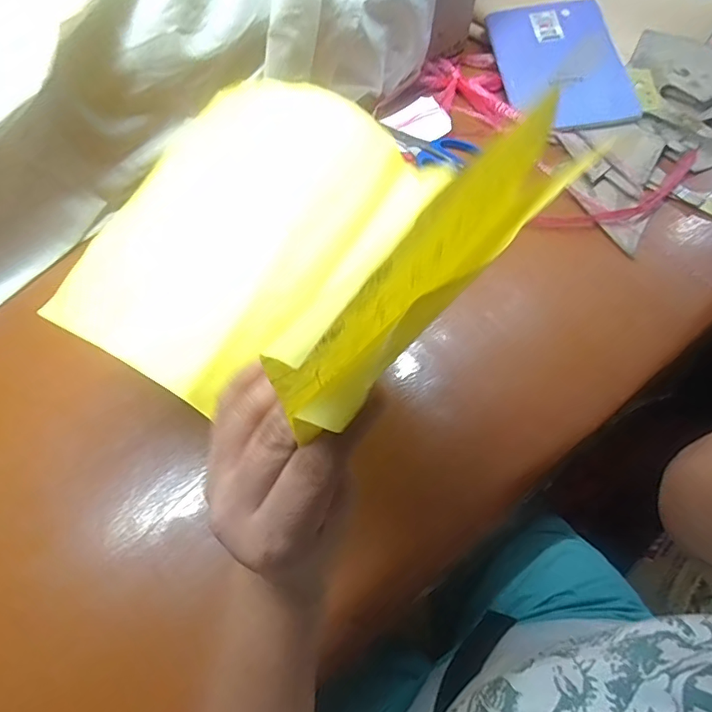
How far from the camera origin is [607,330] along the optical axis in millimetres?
485

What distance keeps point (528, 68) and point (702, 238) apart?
0.944 feet

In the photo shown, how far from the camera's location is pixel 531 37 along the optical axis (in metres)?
0.613

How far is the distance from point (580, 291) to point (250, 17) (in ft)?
1.306

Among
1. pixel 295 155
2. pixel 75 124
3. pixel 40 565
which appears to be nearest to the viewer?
pixel 295 155

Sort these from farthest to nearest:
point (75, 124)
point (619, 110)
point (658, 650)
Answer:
point (619, 110)
point (75, 124)
point (658, 650)

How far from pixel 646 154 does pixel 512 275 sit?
23.4 centimetres

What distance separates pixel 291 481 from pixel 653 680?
0.718 feet

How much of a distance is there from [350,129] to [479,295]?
0.240 meters

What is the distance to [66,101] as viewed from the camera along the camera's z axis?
402 millimetres

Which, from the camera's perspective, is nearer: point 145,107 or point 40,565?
point 40,565

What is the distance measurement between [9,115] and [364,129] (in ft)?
0.892

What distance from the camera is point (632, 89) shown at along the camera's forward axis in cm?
59.1

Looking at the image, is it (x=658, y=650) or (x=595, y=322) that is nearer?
(x=658, y=650)

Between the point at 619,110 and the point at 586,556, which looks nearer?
the point at 586,556

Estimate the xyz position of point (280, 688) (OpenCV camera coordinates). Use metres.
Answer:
(-0.040, 0.174, 0.257)

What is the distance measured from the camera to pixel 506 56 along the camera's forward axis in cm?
61.1

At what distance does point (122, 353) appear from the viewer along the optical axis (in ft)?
0.848

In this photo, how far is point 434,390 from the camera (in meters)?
0.460

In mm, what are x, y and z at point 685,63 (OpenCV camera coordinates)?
(399, -354, 594)

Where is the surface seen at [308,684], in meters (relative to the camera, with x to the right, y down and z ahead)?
(-0.026, 0.184, 0.275)

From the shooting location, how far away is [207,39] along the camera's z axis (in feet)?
1.354

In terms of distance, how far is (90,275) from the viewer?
30.3 centimetres
